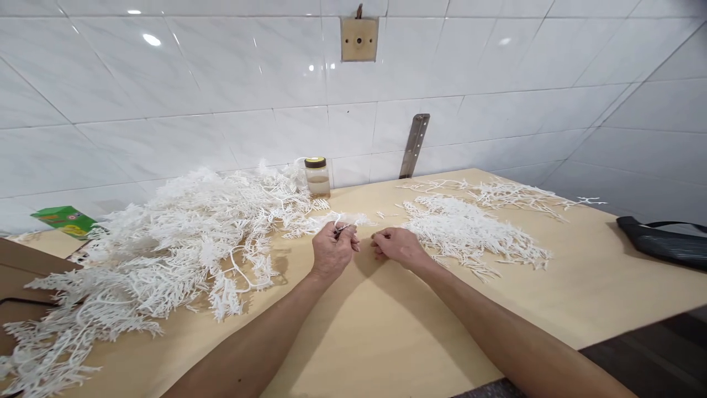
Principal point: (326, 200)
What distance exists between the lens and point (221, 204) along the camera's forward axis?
390 mm

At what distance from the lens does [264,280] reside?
1.096 ft

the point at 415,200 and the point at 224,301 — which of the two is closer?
the point at 224,301

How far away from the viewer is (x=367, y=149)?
23.92 inches

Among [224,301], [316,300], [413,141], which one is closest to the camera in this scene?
[316,300]

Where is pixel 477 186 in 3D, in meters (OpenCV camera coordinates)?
(0.524, -0.063, 0.606)

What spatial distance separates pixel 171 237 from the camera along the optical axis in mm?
342

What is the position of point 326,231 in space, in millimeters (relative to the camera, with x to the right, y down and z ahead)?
(0, 77, 326)

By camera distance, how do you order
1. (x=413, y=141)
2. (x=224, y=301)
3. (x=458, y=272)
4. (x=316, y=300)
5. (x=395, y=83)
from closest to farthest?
(x=316, y=300), (x=224, y=301), (x=458, y=272), (x=395, y=83), (x=413, y=141)

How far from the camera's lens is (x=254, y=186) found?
1.704 feet

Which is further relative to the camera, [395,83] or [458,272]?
[395,83]

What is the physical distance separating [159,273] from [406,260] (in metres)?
0.44

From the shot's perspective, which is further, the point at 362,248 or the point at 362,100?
the point at 362,100

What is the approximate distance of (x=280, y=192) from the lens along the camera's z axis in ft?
1.85

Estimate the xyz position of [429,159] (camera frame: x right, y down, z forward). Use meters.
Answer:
(0.395, -0.207, 0.669)

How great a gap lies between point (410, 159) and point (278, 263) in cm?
64.2

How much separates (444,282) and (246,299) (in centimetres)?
34.0

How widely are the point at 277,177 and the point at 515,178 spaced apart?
119.3 cm

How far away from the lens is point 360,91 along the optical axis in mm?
480

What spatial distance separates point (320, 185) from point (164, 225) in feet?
1.32

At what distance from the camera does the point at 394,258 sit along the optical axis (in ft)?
1.06

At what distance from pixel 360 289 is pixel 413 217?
290mm

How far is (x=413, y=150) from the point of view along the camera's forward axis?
64.1 cm
